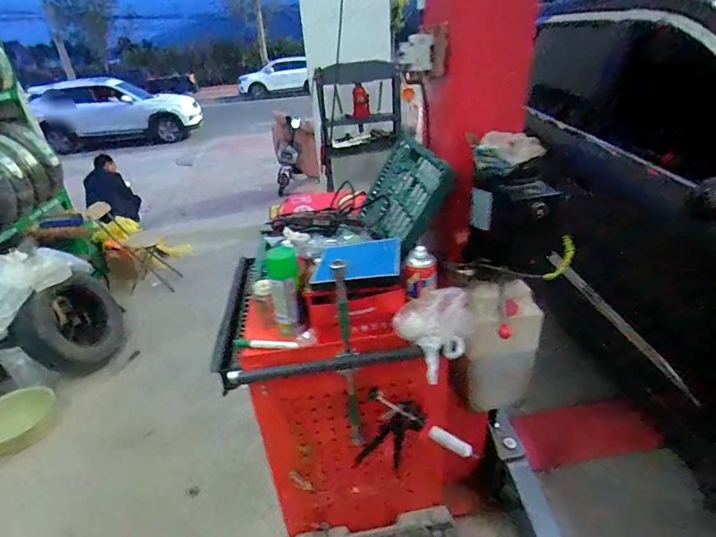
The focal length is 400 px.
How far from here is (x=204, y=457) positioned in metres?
1.867

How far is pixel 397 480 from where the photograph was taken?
3.523 feet

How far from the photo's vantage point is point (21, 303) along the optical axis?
7.041 feet

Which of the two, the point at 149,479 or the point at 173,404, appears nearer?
the point at 149,479

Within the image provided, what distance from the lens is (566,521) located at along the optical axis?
142.7 centimetres

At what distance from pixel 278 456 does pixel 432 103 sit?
970 millimetres

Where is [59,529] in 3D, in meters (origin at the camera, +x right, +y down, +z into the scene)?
(-1.126, 0.985, 1.525)

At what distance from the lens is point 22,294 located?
85.38 inches

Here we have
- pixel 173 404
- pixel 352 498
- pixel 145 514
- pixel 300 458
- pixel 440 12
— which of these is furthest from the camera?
pixel 173 404

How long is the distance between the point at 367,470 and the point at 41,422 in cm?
201.2

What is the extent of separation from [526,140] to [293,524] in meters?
1.150

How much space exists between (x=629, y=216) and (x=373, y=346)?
0.536 meters

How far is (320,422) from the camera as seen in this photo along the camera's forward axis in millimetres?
959

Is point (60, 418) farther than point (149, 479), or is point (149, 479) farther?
point (60, 418)

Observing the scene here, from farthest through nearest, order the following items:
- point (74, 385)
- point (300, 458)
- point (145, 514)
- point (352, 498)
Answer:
point (74, 385), point (145, 514), point (352, 498), point (300, 458)

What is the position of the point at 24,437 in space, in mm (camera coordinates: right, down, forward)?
(-1709, 868, 2073)

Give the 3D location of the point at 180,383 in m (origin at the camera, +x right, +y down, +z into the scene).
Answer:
(-0.903, 0.587, 2.064)

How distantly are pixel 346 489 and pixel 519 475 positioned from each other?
75.4 centimetres

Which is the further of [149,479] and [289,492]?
[149,479]

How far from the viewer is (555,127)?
81.7 cm

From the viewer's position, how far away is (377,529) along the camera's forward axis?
1.160 m

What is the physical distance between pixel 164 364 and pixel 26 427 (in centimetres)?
78.6

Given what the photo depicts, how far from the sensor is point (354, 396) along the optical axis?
0.913 m
